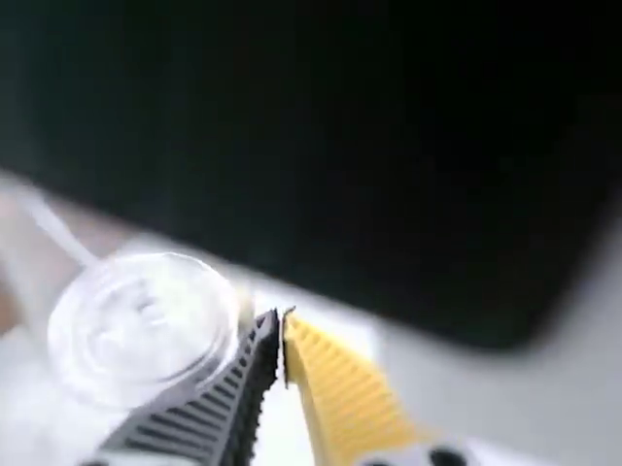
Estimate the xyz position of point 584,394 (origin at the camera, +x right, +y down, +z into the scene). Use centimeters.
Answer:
(12.6, 7.4, 20.3)

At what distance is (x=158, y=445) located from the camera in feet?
0.257

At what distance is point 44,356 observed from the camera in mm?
193

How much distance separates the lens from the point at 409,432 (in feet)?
0.275

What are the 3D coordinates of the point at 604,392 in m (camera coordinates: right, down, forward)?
(0.135, 0.074, 0.203)

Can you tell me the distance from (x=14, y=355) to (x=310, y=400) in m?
0.162

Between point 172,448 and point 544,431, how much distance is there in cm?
17.8

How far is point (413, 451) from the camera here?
2.98 inches

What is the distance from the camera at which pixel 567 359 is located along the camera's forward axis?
0.701ft

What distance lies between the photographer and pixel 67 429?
0.176m

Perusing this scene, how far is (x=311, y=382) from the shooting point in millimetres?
100

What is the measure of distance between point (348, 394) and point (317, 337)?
0.080ft

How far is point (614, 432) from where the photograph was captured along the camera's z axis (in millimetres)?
189

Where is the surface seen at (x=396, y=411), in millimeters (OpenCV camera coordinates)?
(17, 36, 90)

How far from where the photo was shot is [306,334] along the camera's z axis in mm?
120

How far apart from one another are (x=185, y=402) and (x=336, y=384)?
0.108 feet
